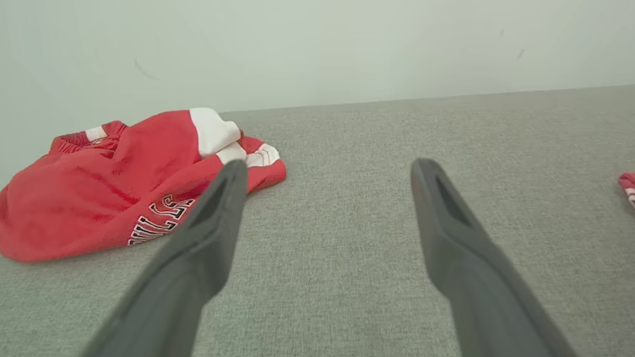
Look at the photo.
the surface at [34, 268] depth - 300 millimeters
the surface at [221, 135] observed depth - 329 millimeters
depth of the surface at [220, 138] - 329 millimeters
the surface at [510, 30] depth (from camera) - 588 millimeters
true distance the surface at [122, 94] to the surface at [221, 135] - 410 millimeters
